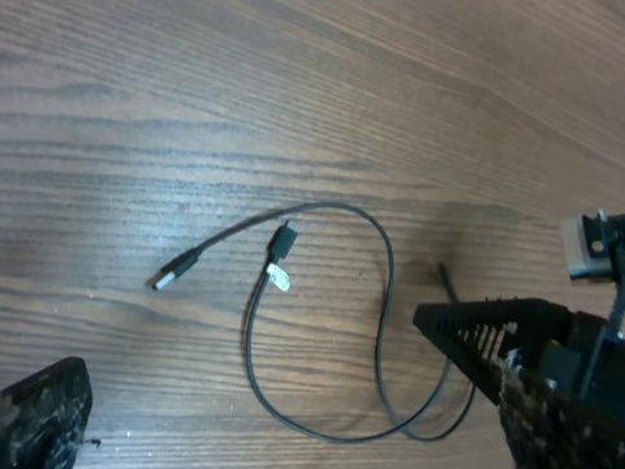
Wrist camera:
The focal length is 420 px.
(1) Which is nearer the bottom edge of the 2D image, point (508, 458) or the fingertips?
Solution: Point (508, 458) is nearer the bottom of the 2D image than the fingertips.
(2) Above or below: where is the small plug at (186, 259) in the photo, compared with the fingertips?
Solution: In the photo, the small plug at (186, 259) is above the fingertips.
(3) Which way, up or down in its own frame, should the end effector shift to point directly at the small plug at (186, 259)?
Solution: The gripper should go down.
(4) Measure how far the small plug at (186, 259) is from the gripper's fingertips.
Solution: The gap is 7.4 in.
